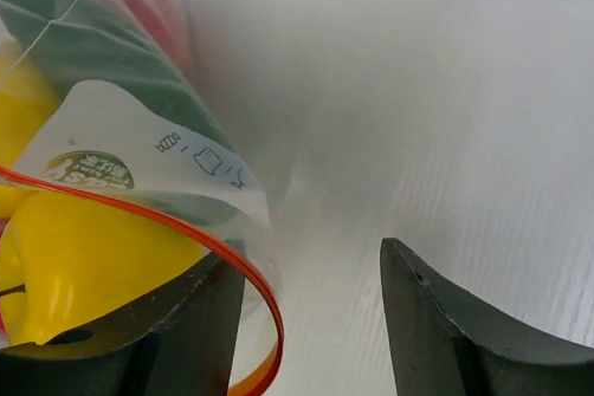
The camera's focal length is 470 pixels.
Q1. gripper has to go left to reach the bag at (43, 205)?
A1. Yes.

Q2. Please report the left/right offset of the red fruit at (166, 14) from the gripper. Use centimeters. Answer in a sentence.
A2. I'd say 9.9 centimetres left.

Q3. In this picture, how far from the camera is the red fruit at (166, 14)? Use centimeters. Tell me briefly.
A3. 30.4 centimetres.

